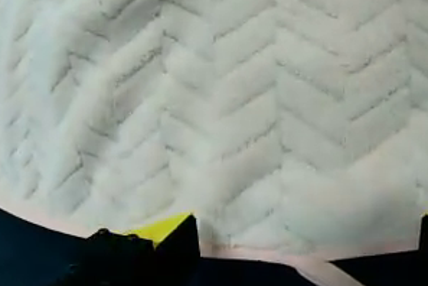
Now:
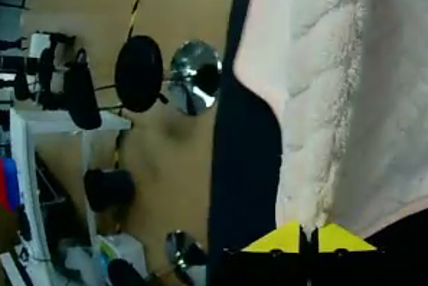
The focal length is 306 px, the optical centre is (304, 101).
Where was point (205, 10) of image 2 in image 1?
hidden
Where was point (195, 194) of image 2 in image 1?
hidden
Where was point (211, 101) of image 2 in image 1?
hidden
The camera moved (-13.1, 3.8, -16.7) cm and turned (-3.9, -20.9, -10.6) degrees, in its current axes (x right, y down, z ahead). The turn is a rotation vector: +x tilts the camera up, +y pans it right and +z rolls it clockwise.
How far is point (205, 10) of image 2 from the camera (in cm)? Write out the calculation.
Match in image 1: hidden, so can't triangulate
Estimated depth ≈ 133.2 cm
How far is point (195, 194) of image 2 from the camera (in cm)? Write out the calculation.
Match in image 1: hidden, so can't triangulate
Estimated depth ≈ 134.8 cm
